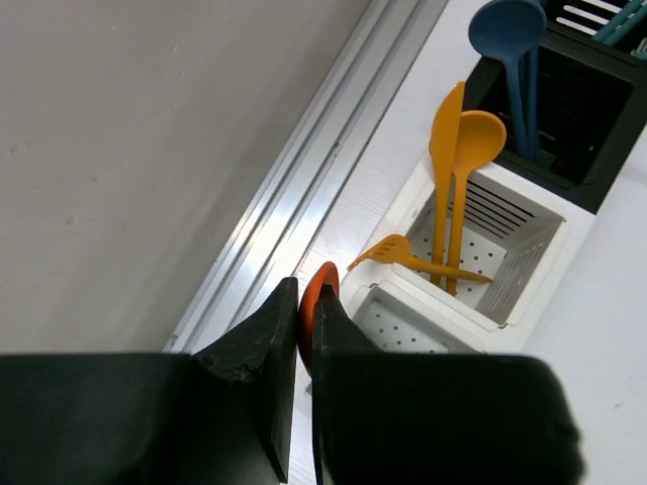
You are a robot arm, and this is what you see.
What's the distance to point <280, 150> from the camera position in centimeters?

~42.9 cm

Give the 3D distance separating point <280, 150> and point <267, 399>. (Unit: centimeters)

~38.3 cm

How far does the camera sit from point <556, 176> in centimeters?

~23.3 cm

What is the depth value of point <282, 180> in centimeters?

~41.0 cm

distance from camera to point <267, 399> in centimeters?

~7.0 cm

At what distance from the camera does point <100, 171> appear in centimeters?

~24.1 cm

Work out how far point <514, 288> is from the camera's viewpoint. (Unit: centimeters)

~24.6 cm

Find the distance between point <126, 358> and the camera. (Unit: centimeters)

~3.4 cm

